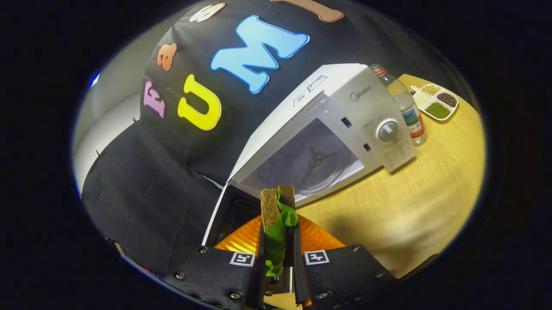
**how far away is the sandwich at <276, 206> from the camera in this shot**
116 mm.

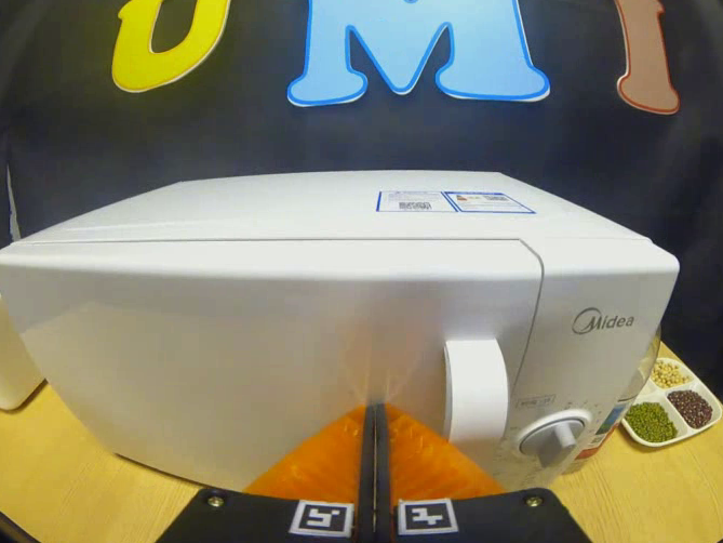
**how far away is the closed microwave at <329, 320> from the camera in this shot**
120 mm.

